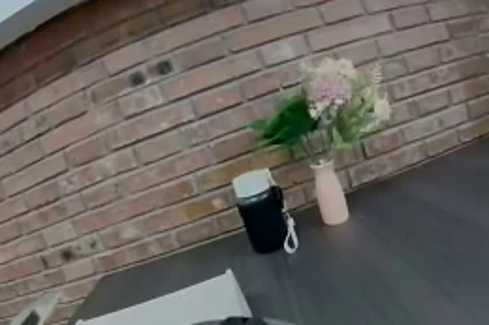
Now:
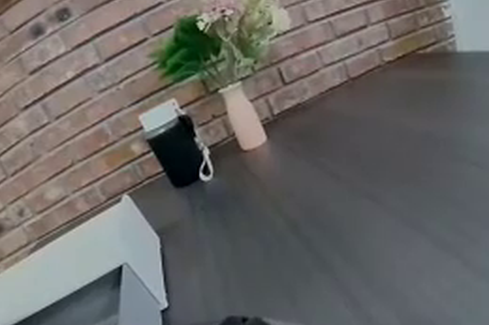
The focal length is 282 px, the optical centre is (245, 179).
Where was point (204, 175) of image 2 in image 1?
[288, 247]
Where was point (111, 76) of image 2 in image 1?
[204, 133]
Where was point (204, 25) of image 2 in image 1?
[315, 113]
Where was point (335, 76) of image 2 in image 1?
[415, 153]
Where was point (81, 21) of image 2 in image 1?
[181, 77]
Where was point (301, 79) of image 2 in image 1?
[382, 155]
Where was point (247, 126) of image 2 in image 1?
[332, 203]
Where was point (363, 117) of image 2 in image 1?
[448, 211]
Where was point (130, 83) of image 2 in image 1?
[221, 142]
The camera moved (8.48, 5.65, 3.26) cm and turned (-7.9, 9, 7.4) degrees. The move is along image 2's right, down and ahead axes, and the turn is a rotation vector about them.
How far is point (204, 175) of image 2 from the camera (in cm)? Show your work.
Match in image 1: (288, 247)
Lens distortion: small
With the camera's turn undone = (288, 247) rotated by (7.9, -9, -7.4) degrees = (249, 203)
Parallax in x = 249 - 204 = 45 px
Pixels from centre = 249 - 245 = 4 px
Depth = (focal length × move right - pixels from centre × move ahead) / parallax = (282 × 8.48 - 4 × 3.26) / 45 = (2391.36 - 13.04) / 45 = 2378.32 / 45 = 52.9 cm
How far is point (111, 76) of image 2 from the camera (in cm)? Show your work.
Match in image 1: (204, 133)
Lens distortion: too large to triangulate
Depth ≈ 58.7 cm
